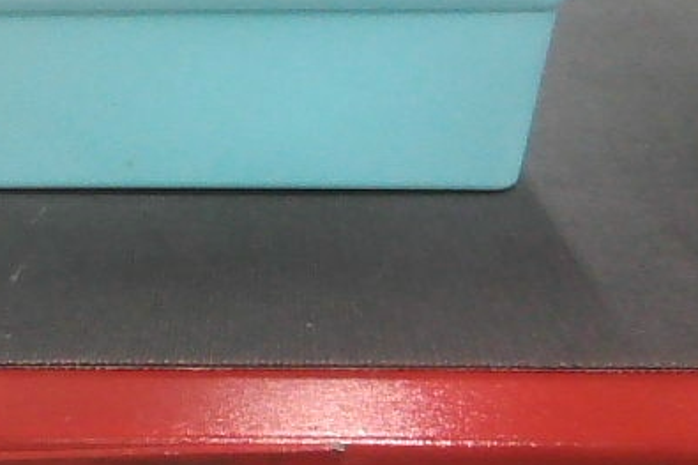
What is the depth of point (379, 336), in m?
0.297
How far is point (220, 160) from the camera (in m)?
0.388
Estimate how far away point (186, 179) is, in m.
0.392
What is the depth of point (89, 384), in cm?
28.3
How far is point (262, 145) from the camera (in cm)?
38.4
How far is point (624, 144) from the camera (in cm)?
44.2
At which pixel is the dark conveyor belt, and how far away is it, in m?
(656, 188), 0.394 m
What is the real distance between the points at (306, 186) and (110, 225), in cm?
8.9
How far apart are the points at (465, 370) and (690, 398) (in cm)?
6.8
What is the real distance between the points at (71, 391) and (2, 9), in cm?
16.1
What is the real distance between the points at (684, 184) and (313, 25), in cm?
18.6
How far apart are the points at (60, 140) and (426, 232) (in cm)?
16.3
